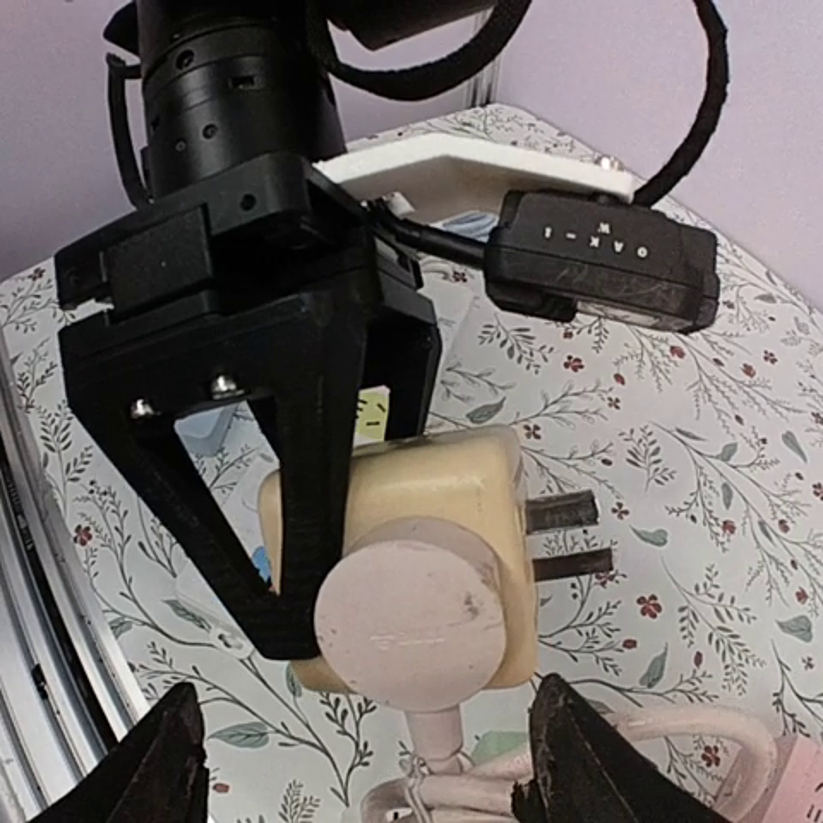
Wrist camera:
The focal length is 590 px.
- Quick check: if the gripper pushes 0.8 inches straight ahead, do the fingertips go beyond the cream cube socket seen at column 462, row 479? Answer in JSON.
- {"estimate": false}
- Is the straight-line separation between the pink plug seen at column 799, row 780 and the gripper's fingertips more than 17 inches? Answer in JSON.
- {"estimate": false}
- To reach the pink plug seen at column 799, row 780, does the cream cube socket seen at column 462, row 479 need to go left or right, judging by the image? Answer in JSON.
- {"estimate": "right"}
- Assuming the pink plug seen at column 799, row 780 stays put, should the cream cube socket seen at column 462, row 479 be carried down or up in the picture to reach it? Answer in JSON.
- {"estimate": "down"}
